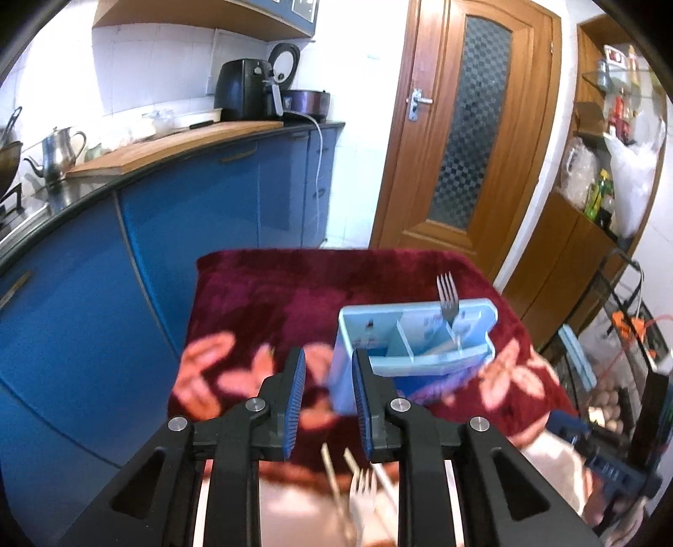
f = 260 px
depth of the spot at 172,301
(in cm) ~54.8 centimetres
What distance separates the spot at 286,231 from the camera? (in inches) ~42.9 inches
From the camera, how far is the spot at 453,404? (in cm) ~28.2 centimetres
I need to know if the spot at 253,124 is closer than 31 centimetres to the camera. no
